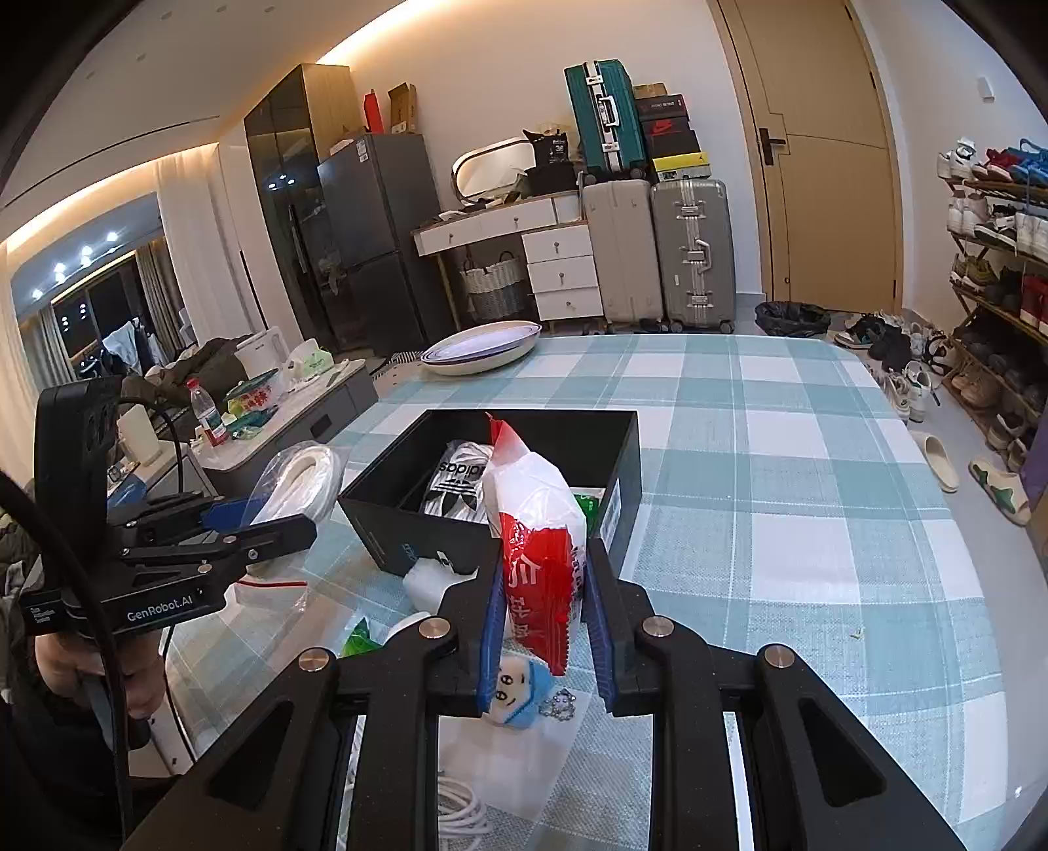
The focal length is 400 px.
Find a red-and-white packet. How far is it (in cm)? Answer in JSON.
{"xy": [540, 530], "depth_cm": 10.4}
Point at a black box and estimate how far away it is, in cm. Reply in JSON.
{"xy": [595, 447], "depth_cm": 31.7}
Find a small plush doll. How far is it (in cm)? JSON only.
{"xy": [525, 681], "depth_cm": 19.0}
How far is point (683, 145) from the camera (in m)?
1.513
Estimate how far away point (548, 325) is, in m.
2.327
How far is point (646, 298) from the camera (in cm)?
196.6
